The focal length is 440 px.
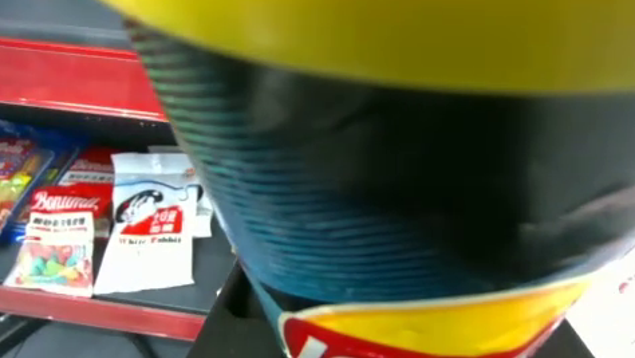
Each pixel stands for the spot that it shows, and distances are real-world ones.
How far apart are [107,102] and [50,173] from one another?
0.555 metres

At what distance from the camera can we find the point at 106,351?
3.178ft

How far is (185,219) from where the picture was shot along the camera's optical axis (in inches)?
25.49

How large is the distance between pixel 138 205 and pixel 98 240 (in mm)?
77

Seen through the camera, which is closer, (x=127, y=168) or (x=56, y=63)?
(x=56, y=63)

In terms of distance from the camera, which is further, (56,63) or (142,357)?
(142,357)

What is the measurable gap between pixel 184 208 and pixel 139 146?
204mm

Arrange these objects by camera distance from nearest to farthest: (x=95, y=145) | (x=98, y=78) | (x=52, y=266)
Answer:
(x=98, y=78)
(x=52, y=266)
(x=95, y=145)

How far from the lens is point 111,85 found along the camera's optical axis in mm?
274

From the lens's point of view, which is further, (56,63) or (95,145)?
(95,145)

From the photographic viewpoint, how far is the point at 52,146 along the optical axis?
2.513 feet

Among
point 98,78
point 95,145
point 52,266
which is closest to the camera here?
point 98,78

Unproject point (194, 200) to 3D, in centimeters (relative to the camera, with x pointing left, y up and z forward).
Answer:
(18.4, -3.3, 66.5)

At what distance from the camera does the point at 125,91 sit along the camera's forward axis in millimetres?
275

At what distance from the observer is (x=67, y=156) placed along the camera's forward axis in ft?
2.511

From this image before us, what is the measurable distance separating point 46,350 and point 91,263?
1.691ft

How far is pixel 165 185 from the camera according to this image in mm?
678

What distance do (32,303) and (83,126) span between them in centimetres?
30.8

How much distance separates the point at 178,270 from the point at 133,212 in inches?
4.47

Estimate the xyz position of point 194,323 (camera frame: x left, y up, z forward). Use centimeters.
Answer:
(17.1, -20.3, 60.9)

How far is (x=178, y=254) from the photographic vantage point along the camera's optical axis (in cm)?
63.0

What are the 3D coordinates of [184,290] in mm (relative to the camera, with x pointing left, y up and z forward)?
(188, -158, 618)

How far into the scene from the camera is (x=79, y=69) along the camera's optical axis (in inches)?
10.81
